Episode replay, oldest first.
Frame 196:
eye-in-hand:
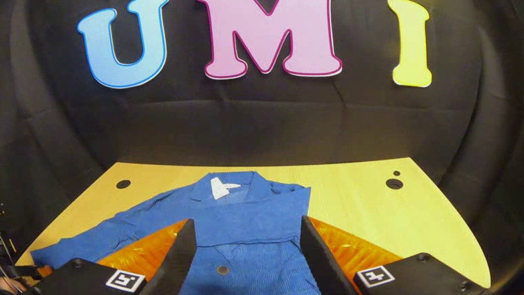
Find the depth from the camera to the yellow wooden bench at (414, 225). From where the picture was taken, the yellow wooden bench at (414, 225) is about 40.8 centimetres away.
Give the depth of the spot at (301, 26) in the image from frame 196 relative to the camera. Relative to the camera, the spot at (301, 26) in the image from frame 196 sits at a depth of 45.3 centimetres.
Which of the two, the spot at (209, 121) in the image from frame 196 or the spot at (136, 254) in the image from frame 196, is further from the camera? Out of the spot at (209, 121) in the image from frame 196 and the spot at (136, 254) in the image from frame 196, the one further from the camera is the spot at (209, 121) in the image from frame 196.
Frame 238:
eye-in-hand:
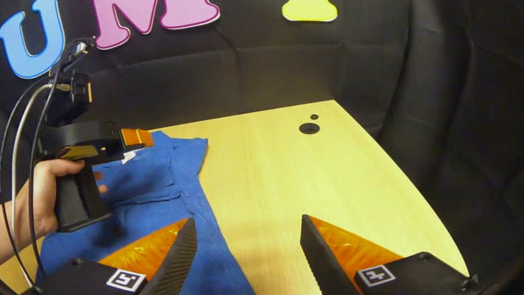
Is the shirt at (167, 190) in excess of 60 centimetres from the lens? no
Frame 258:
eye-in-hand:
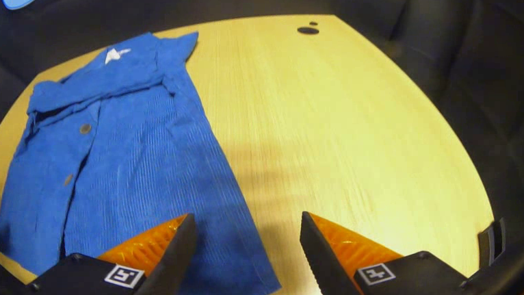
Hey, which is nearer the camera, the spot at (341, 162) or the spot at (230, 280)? When the spot at (341, 162) and the spot at (230, 280) are compared by distance to the camera, the closer is the spot at (230, 280).
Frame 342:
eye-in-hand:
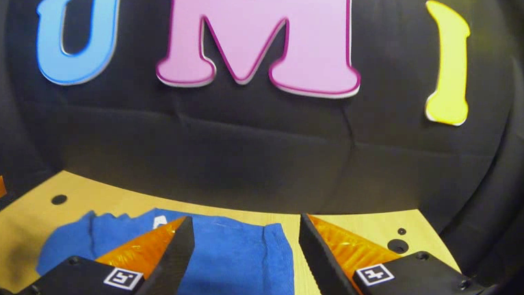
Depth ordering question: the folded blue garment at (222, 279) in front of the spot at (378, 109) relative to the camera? yes
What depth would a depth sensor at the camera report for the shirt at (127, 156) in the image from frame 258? The range from the camera to the shirt at (127, 156) in the image from frame 258 is 24.5 centimetres.
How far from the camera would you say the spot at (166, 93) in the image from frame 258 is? The image puts the spot at (166, 93) in the image from frame 258 at a depth of 32.4 centimetres.
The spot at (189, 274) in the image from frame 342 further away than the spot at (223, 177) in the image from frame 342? no
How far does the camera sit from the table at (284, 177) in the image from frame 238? The camera depth at the table at (284, 177) in the image from frame 238 is 44.5 centimetres.
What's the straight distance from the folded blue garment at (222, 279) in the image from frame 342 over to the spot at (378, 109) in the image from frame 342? The distance separating the folded blue garment at (222, 279) in the image from frame 342 and the spot at (378, 109) in the image from frame 342 is roughly 43.3 centimetres.
